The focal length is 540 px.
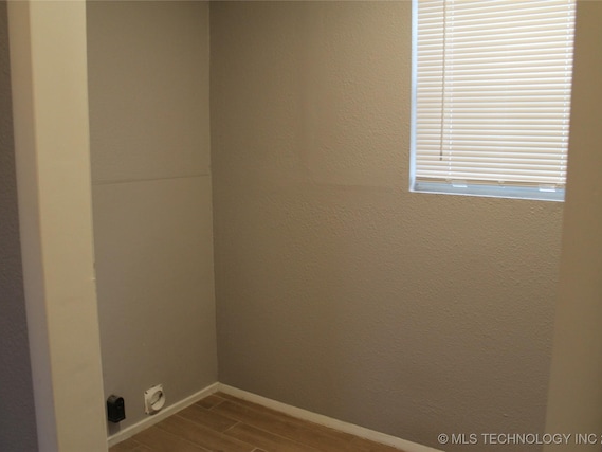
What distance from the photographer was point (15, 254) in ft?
3.67

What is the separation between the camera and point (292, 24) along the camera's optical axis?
2597 mm

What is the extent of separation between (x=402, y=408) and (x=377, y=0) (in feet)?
6.07

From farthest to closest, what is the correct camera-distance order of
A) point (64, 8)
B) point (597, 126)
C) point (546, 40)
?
1. point (546, 40)
2. point (64, 8)
3. point (597, 126)

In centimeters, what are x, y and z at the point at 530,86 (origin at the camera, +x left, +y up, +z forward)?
(-89, 54, 210)

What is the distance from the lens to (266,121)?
274 centimetres

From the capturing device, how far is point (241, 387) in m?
3.04

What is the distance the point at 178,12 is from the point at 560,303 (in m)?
2.60

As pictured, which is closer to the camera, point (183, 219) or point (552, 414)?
point (552, 414)

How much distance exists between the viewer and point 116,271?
8.10 ft

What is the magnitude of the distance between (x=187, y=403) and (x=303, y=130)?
63.1 inches

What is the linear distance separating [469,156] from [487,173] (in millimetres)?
104

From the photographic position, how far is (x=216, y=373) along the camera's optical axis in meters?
3.12

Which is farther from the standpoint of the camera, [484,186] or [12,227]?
[484,186]

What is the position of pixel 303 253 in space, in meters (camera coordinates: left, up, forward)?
(-0.01, -0.14, 2.71)

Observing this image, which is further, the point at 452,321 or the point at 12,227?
the point at 452,321

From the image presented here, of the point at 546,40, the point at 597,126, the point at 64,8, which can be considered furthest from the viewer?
the point at 546,40

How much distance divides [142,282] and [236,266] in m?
0.55

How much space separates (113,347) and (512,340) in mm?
1767

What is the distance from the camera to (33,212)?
107 cm

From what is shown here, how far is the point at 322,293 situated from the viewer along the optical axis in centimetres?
268

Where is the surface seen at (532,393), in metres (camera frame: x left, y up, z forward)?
(-0.94, -0.68, 2.20)

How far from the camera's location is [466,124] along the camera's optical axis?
7.42 ft
